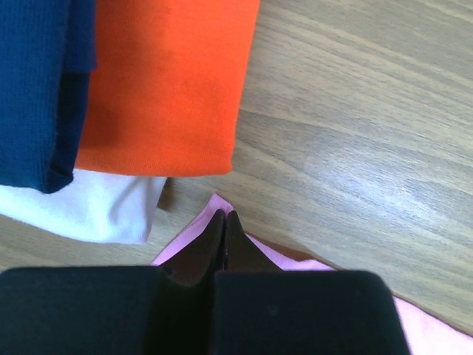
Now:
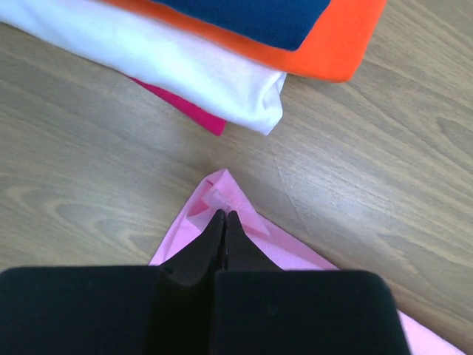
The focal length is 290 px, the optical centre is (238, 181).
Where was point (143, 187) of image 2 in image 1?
hidden
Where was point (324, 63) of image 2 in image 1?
[178, 160]
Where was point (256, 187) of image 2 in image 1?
hidden
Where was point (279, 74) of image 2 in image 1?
[131, 177]
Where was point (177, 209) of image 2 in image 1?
hidden
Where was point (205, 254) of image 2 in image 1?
on the gripper
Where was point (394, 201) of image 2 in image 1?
hidden
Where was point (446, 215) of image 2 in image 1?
[443, 308]
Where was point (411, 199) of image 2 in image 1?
hidden
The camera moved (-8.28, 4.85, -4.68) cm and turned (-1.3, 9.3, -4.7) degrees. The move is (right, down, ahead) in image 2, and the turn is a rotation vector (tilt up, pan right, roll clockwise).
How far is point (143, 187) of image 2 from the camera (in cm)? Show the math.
Match in image 1: hidden, so can't triangulate
Depth by eye ≈ 19.2 cm
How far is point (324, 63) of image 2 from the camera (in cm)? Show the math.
Match in image 1: (178, 160)
Lens distortion: small
With the camera's turn undone = (178, 160) rotated by (1.3, -9.3, 4.7) degrees = (129, 145)
Parallax in x = 129 − 324 = -195 px
Pixels from centre = 129 − 238 = -109 px
Depth = (focal length × move right − pixels from centre × move ahead) ÷ parallax = (290 × (-8.28) − (-109) × (-4.68)) ÷ (-195) = (-2401.2 − 510.12) ÷ (-195) = -2911.32 ÷ (-195) = 14.9 cm
